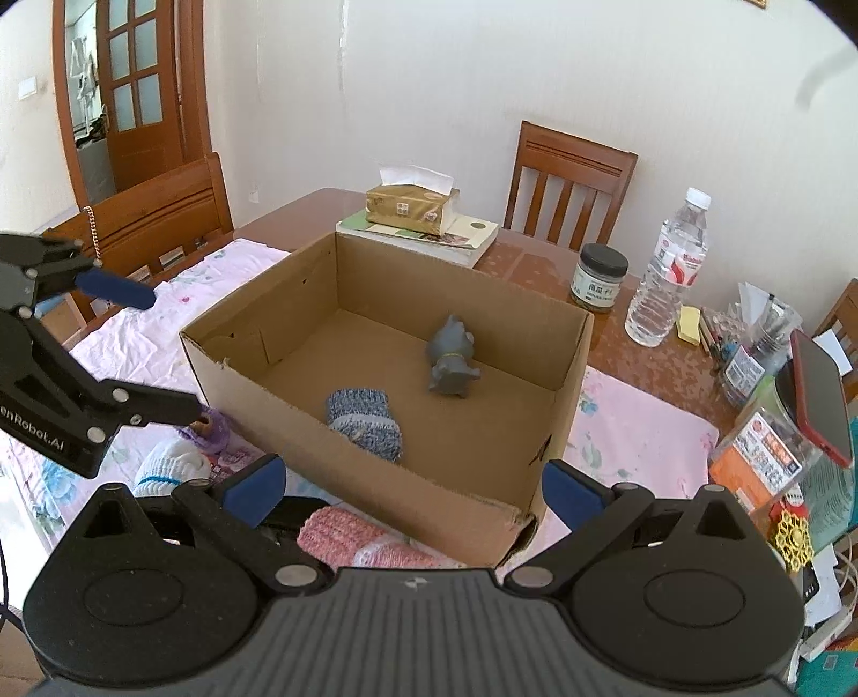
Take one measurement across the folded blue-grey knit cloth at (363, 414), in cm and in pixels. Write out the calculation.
Real size ≈ 7.3 cm
Edges: (330, 394), (402, 438)
Size in the image = √((402 - 330)² + (438 - 394)²) = 84 px
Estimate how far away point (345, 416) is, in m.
0.309
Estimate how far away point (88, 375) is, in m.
0.122
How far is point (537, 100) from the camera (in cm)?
102.3
